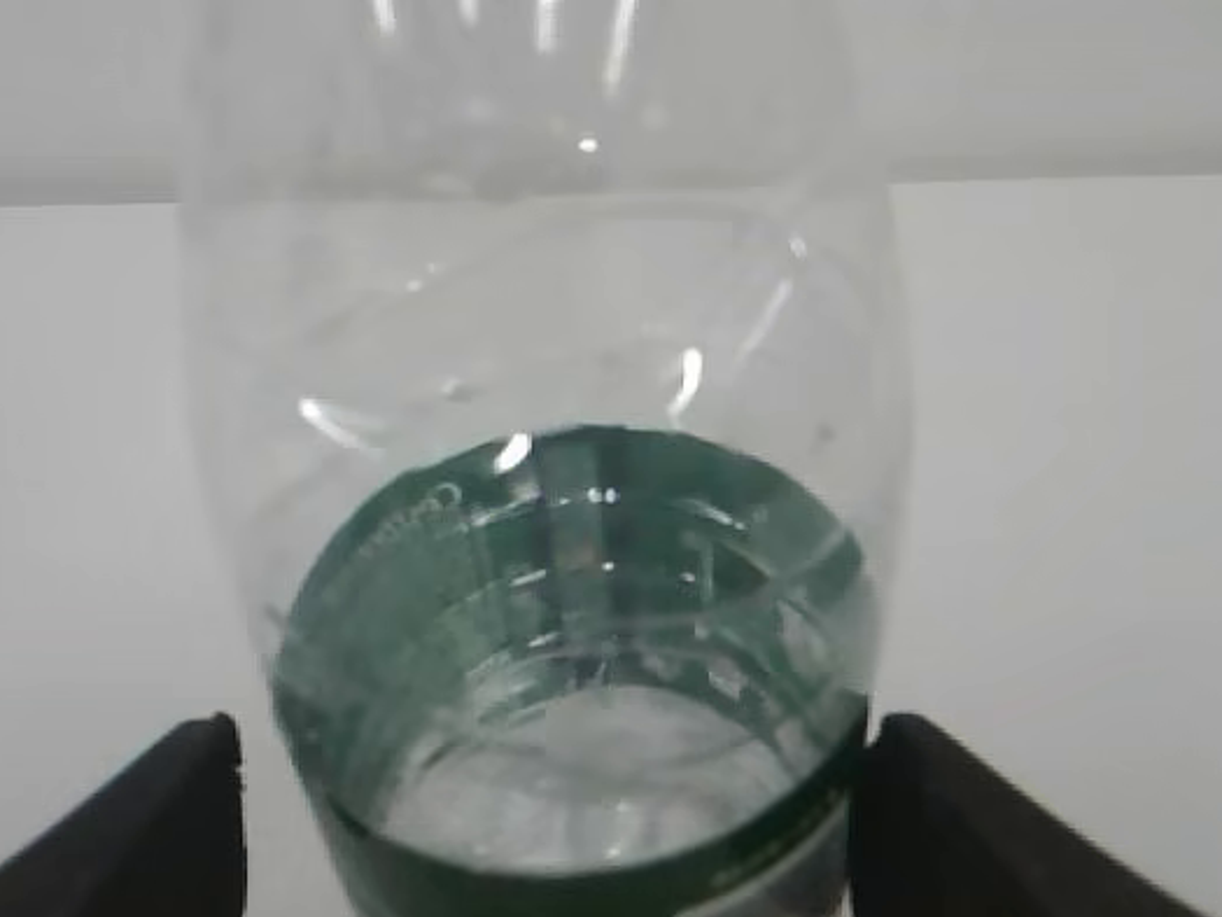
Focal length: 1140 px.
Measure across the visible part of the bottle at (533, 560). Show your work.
Real span ≈ 13.7 cm
Opposite edges: (234, 560), (892, 560)
Apparent span = 892 - 234 = 658 px
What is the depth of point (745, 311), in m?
0.31
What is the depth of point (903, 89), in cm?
35.7
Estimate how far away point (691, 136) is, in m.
0.38
